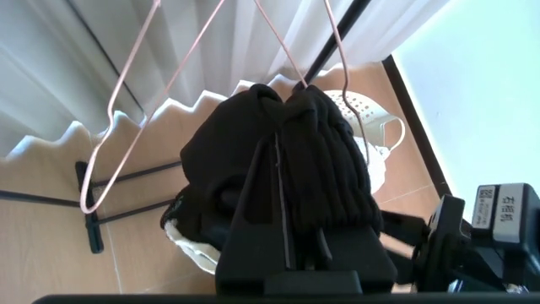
Operator: Tell me the depth offset from the point at (58, 17) to the point at (104, 236). Measure in millimetres.
Robot: 508 millimeters
Operator: From this vantage point, how far off is the point at (60, 180)? Measure in millimetres.
Robot: 1203 millimeters
Operator: Estimate how far from the lens the point at (92, 109) is. Measure in millimetres.
Robot: 1128 millimeters
Operator: Determine whether the point at (30, 112) is positioned farther from the camera than the point at (457, 58). True or false?
Robot: False
Operator: Give me the range from the camera to the point at (265, 38). Measure in millimetres.
Robot: 1096 millimeters
